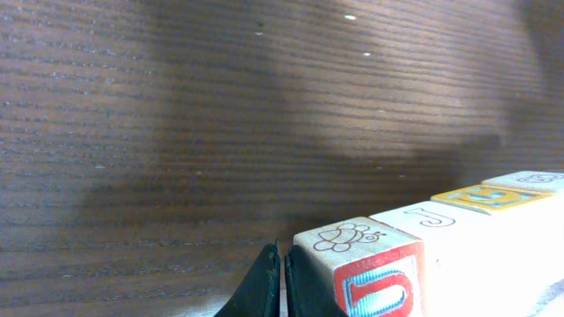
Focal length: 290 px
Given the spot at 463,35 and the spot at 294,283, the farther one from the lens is the spot at 463,35.
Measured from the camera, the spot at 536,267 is 102 millimetres away.
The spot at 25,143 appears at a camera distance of 84 millimetres.
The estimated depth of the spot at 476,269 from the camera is 89 millimetres.
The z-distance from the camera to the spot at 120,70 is 94 millimetres.
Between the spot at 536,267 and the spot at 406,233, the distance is 58 millimetres.
